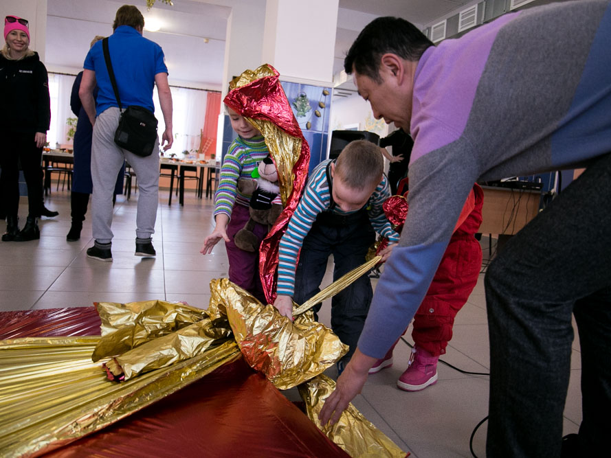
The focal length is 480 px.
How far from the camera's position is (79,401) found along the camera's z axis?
1.00 metres

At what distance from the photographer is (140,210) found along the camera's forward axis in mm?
2946

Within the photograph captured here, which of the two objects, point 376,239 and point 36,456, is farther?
point 376,239

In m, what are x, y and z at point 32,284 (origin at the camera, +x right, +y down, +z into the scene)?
(-1.26, 0.26, 2.21)

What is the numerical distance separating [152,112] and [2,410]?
220 centimetres

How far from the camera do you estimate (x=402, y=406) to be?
140 centimetres

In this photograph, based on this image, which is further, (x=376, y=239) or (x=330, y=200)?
(x=376, y=239)

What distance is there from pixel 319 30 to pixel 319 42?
3.9 inches

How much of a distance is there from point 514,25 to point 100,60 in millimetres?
2571

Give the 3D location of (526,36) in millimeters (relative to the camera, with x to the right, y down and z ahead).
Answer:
(334, -291, 721)

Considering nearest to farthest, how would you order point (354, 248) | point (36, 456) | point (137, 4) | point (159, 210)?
point (36, 456) < point (354, 248) < point (159, 210) < point (137, 4)

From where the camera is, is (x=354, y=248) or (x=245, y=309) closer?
(x=245, y=309)

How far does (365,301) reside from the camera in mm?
1577

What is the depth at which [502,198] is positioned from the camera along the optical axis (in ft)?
13.3

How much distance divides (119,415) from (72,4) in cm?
852

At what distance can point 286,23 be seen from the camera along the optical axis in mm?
3945

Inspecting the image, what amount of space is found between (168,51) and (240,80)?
9.35 m

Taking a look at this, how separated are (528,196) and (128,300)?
3.42 m

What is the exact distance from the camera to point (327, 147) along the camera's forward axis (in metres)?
4.60

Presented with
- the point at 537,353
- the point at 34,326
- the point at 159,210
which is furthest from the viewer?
the point at 159,210

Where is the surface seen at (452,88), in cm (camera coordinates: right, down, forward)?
(23, -22, 74)

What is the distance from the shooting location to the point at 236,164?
181cm

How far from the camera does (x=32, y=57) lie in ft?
10.8
